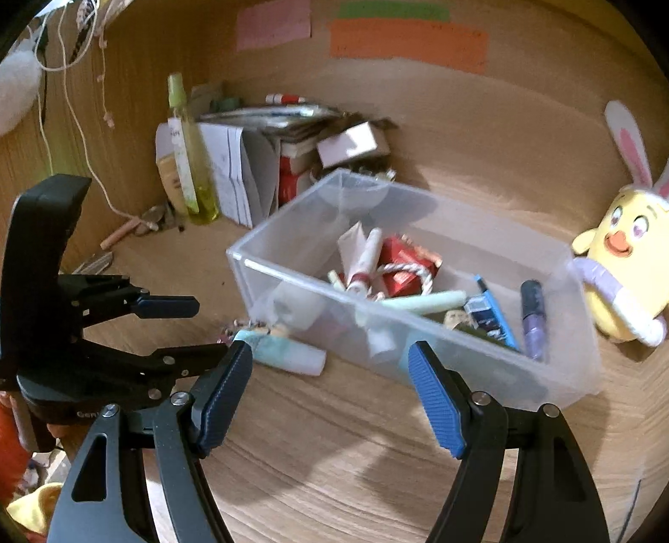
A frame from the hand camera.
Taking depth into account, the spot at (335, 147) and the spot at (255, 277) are 20 cm apart.
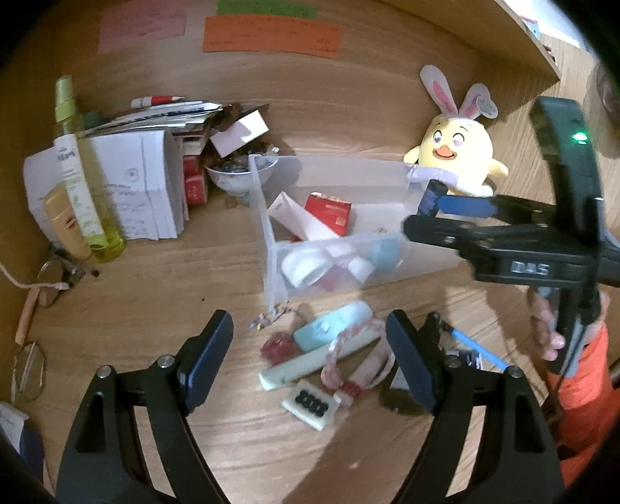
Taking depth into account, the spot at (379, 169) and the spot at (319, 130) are 13 cm apart.
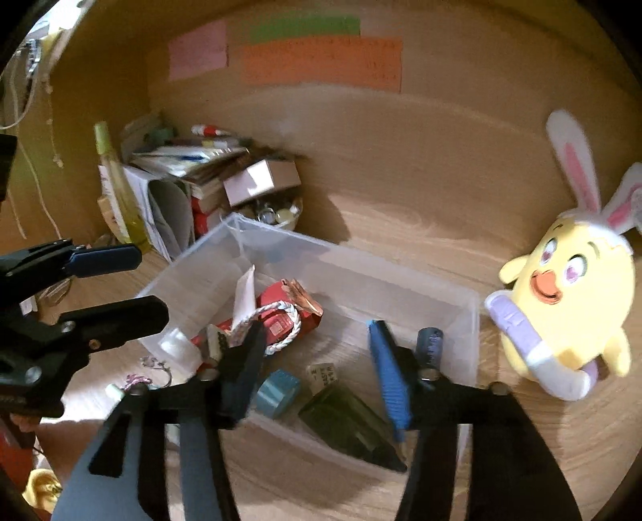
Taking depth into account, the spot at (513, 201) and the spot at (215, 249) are 34 cm apart.
